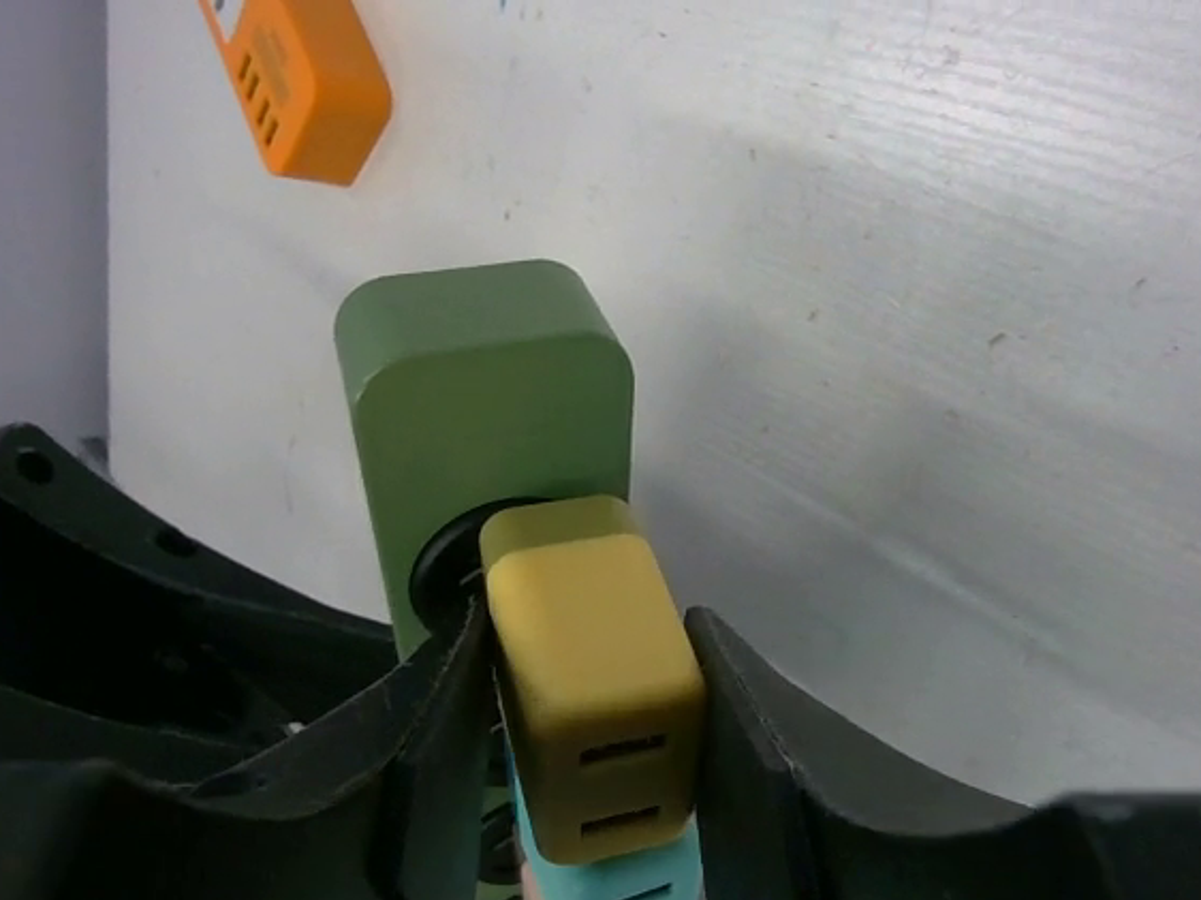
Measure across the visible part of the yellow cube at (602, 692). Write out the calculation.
Physical size: about 5.7 cm
Edges: (562, 502), (635, 849)
Size in pixels = sqrt((635 - 562)^2 + (849 - 502)^2) = 355 px
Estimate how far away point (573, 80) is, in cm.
24.5
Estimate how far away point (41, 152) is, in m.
0.521
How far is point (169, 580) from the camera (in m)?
0.188
